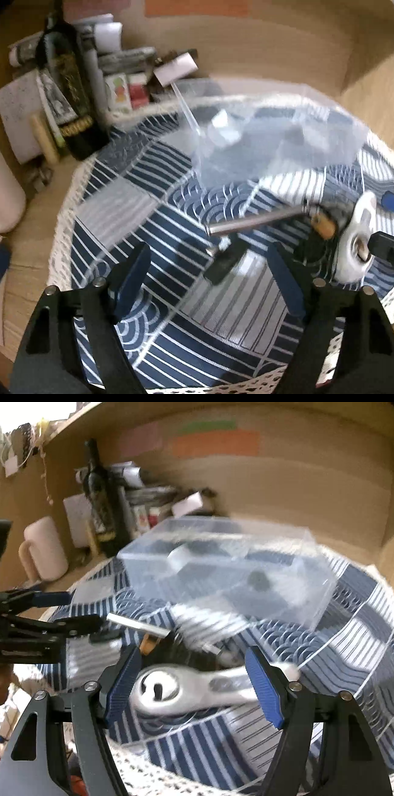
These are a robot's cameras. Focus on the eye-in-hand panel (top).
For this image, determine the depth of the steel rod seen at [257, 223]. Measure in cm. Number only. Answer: 15.6
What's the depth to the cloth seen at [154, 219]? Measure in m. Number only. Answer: 0.170
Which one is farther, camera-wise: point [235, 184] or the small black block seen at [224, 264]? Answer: point [235, 184]
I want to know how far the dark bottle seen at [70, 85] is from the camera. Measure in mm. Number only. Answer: 161
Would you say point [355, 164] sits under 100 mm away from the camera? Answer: No.
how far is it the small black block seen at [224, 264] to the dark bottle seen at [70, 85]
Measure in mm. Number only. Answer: 267
